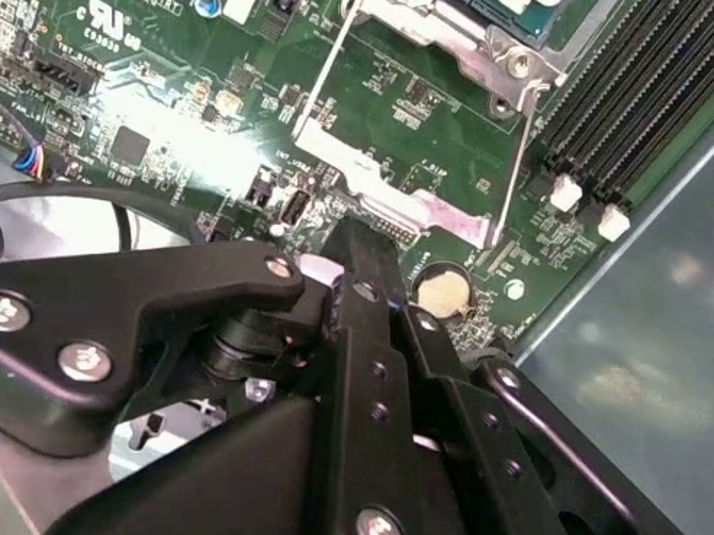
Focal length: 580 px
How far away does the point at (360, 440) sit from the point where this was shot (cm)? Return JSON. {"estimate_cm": 7.8}
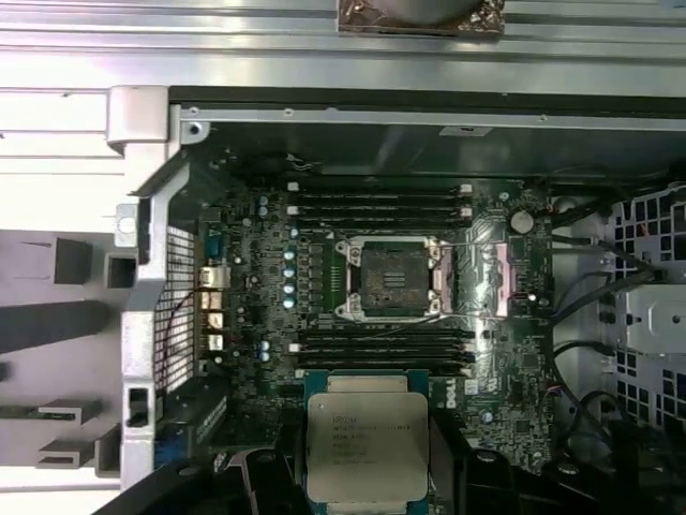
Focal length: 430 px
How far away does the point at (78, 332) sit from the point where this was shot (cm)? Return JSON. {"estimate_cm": 35.0}
